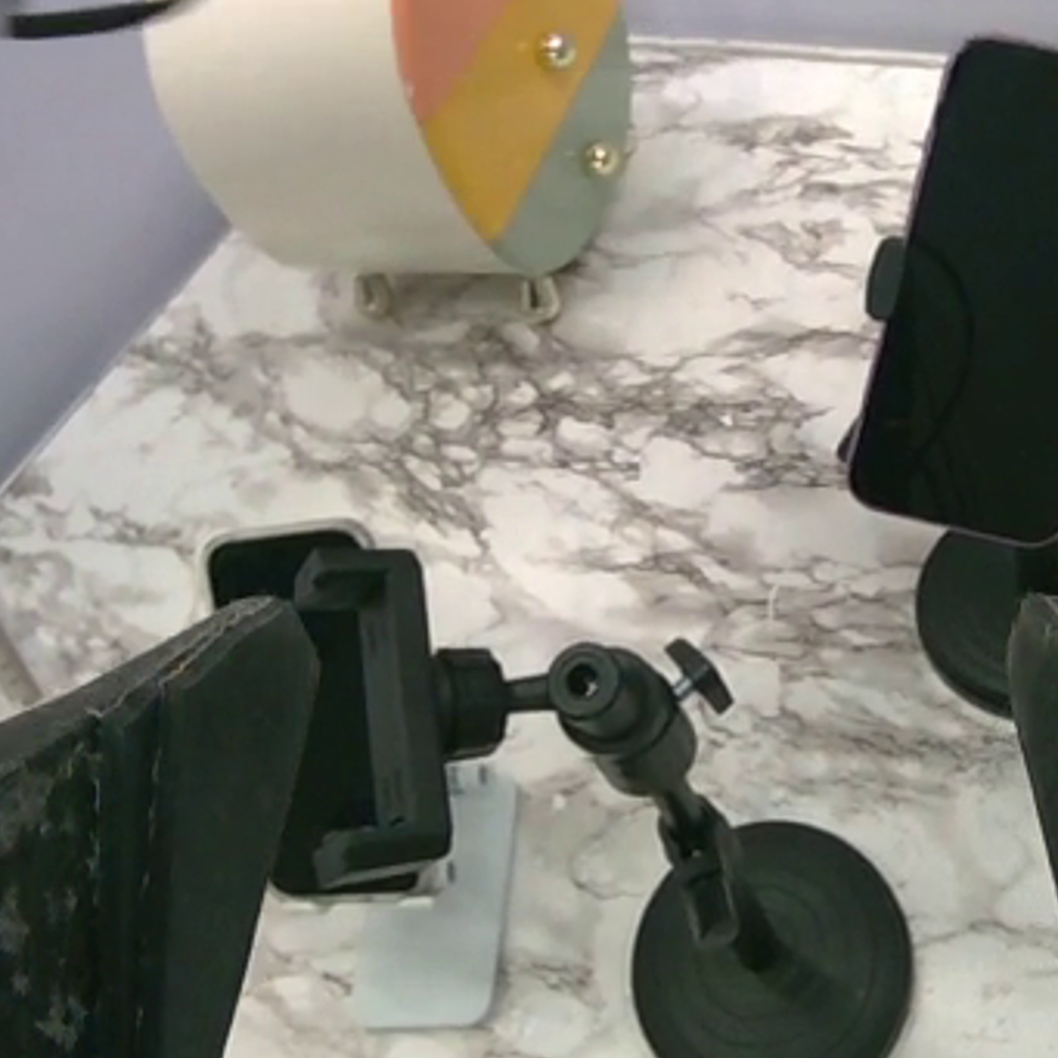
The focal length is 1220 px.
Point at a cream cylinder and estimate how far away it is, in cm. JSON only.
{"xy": [395, 110], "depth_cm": 59.3}
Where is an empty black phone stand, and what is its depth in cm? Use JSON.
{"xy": [767, 957], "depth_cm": 47.0}
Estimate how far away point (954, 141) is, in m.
0.356
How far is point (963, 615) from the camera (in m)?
0.539
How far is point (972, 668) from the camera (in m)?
0.526
